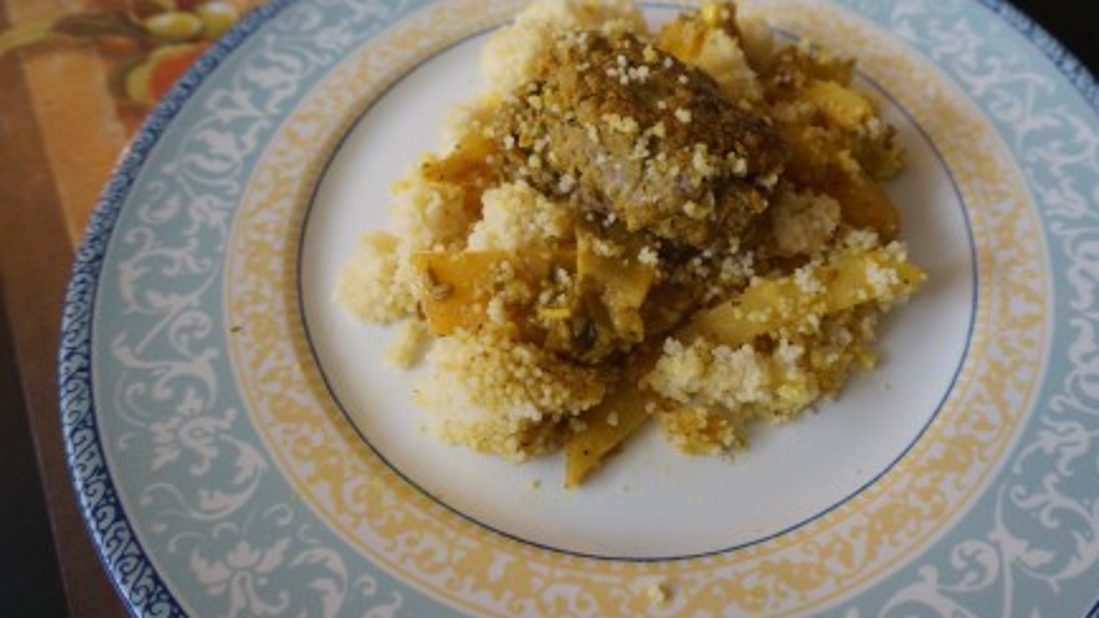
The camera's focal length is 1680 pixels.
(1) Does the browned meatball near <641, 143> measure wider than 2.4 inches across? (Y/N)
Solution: N.
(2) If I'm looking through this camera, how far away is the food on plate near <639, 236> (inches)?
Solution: 15.5 inches.
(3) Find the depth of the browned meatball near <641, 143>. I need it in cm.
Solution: 38.6 centimeters.
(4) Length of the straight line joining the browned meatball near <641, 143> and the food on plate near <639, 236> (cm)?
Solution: 2.2 centimeters.
